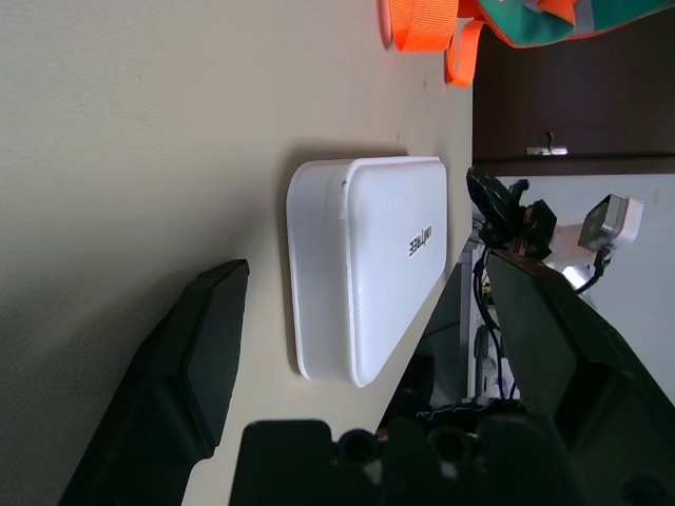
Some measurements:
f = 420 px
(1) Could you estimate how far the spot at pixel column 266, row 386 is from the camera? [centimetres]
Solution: 16 cm.
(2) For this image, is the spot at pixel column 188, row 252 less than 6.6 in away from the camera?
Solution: Yes.
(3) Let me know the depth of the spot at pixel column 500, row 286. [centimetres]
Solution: 11 cm.
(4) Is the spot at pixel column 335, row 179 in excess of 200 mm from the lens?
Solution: No.
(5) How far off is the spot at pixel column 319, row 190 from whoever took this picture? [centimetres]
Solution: 15 cm.
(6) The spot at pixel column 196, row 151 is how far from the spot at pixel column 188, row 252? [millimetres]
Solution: 28 mm.
